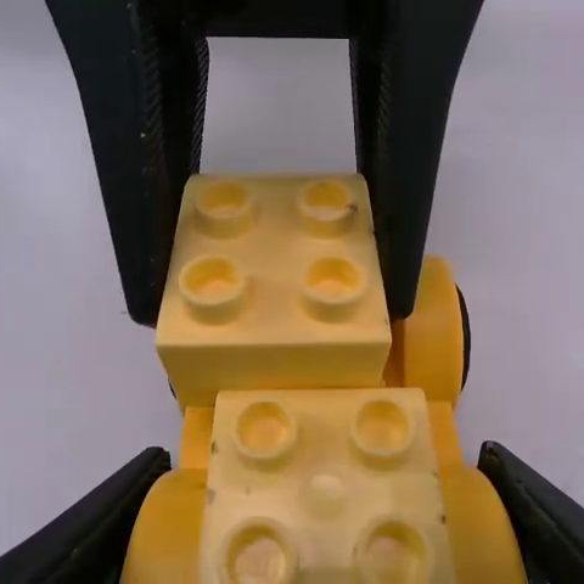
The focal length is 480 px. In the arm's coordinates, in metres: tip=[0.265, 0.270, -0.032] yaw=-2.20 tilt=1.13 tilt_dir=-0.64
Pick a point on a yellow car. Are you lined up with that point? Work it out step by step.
Yellow car: at (167, 529)
Spot straight below the gripper: (321, 472)
Gap right in the picture: about -0.022 m
Gap up in the picture: about -0.017 m
Picture right, in the arm's axes = (cos(yaw), sin(yaw)) = (cos(-2.20), sin(-2.20)) = (-0.589, -0.808)
Picture up, in the arm's axes = (-sin(yaw), cos(yaw)) = (0.808, -0.589)
Move = gap right * picture right + gap up * picture up = -0.022 * (-0.589, -0.808) + (-0.017) * (0.808, -0.589) = (-0.001, 0.028) m
Goal = tip + move = (0.265, 0.270) + (-0.001, 0.028) = (0.264, 0.298) m
Distance to move = sqrt((-0.001)^2 + 0.028^2) = 0.028 m
Lined up (within 0.02 m)? 0.028 >= 0.02, so no
